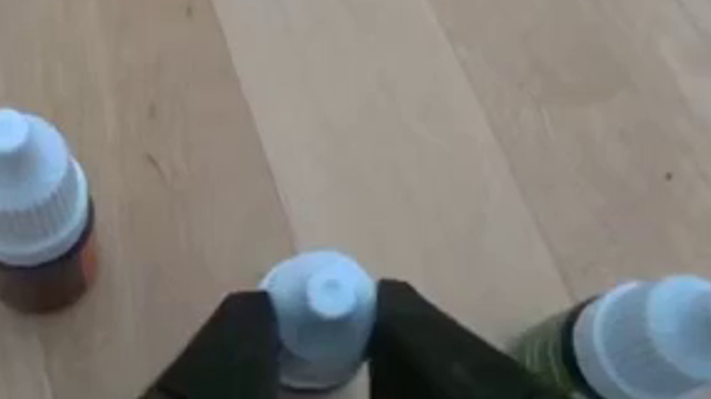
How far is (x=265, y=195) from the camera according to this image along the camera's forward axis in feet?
0.478

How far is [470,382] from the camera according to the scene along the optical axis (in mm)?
77

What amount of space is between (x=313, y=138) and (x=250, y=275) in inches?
1.20

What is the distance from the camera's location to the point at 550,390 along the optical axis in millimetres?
77

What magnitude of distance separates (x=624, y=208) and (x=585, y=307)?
4.4 centimetres

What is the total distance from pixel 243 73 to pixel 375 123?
2.8 centimetres

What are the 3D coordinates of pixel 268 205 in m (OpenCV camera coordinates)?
(-0.016, 0.001, 0.145)

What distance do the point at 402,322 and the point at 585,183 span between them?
85mm

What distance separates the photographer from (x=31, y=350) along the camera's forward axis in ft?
0.405

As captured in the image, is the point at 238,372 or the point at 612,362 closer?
the point at 238,372

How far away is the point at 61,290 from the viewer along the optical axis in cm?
12.1

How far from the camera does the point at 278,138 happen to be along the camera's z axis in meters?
0.152

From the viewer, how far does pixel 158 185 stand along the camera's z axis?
0.141 metres

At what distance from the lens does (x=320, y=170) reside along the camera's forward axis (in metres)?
0.151

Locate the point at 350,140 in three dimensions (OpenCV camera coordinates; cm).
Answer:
(-0.2, -1.1, 15.5)

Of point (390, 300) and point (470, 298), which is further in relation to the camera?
point (470, 298)

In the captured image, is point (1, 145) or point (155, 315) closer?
point (1, 145)

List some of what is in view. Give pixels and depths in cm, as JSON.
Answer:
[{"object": "brown vial", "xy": [31, 210], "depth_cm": 9.7}]
